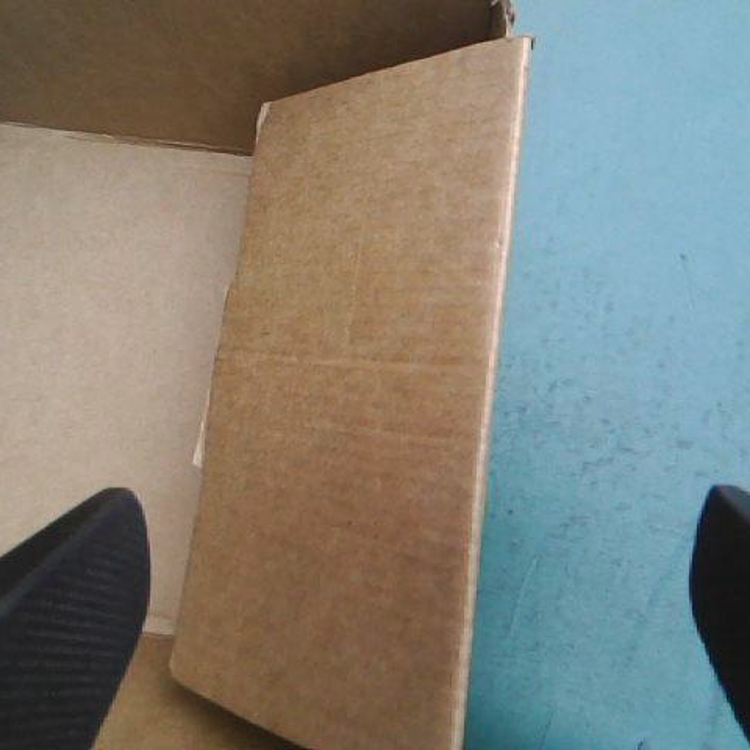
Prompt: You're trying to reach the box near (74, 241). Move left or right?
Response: left

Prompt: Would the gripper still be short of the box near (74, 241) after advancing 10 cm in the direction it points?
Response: yes

